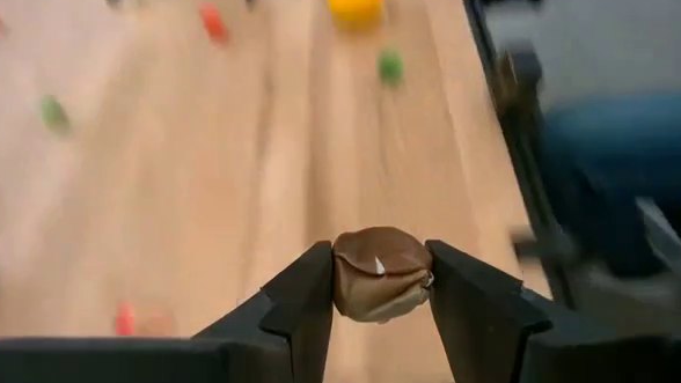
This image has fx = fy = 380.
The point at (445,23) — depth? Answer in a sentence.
From the viewpoint of this photo, the point at (445,23) is 44.9 centimeters away.

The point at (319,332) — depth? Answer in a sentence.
From the viewpoint of this photo, the point at (319,332) is 8.4 centimeters away.

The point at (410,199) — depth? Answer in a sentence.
From the viewpoint of this photo, the point at (410,199) is 32.4 centimeters away.

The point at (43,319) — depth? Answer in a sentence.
From the viewpoint of this photo, the point at (43,319) is 28.7 centimeters away.

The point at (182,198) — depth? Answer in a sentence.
From the viewpoint of this photo, the point at (182,198) is 33.8 centimeters away.

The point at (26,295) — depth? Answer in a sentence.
From the viewpoint of this photo, the point at (26,295) is 29.8 centimeters away.

